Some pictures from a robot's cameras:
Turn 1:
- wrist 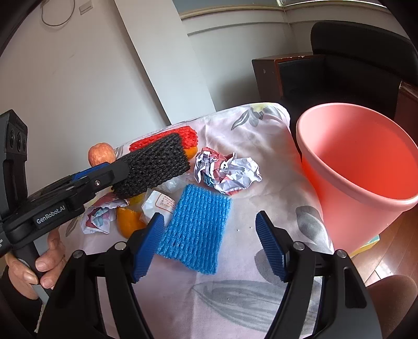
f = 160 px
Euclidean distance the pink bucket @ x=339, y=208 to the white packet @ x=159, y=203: 19.6 cm
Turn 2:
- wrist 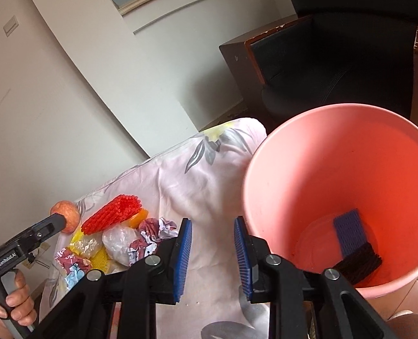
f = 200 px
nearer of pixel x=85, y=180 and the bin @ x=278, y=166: The bin @ x=278, y=166
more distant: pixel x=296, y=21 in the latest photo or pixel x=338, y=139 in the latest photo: Pixel x=296, y=21 in the latest photo
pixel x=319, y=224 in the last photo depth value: 31.3 cm
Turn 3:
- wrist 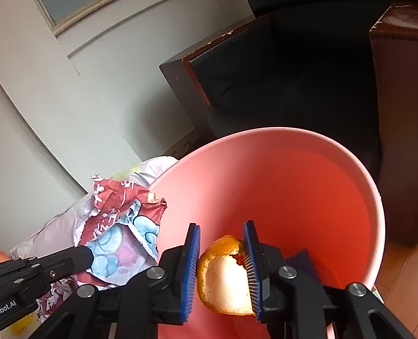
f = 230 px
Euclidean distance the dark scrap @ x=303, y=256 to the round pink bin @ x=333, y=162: 20.3 cm
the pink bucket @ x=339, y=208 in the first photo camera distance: 12.4 cm
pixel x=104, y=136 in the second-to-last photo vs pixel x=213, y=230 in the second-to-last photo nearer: Pixel x=213, y=230 in the second-to-last photo
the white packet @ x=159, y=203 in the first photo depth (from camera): 16.8 cm
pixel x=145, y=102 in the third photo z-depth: 115.9 cm
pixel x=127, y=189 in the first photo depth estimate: 16.9 cm
